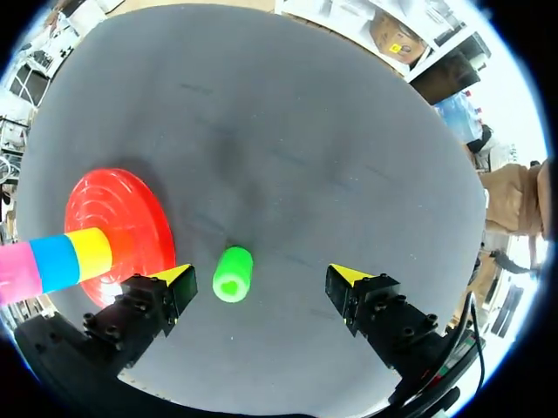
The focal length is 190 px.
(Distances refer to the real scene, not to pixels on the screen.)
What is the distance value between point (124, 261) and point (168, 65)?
0.745ft

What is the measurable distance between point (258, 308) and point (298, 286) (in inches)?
1.81

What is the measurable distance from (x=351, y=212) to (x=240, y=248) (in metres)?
0.113

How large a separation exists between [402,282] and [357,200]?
13.7 centimetres

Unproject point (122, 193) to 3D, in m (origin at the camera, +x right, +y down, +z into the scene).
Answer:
(-0.133, -0.009, 0.130)

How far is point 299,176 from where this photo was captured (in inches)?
6.56

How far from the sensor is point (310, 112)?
16.8cm

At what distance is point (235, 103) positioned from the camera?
16.2 centimetres

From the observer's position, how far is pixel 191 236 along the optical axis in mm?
159

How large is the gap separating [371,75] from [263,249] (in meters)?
0.261

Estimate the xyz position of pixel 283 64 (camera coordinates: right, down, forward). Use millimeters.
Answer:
(18, -159, 166)

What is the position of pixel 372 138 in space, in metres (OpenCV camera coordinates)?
(0.117, -0.072, 0.174)

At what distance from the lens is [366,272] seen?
0.172 m

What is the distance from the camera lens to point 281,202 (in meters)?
0.165

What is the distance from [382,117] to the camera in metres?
0.175

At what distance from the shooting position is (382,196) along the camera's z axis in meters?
0.174

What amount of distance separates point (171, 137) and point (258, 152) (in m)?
0.090

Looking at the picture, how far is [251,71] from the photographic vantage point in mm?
163
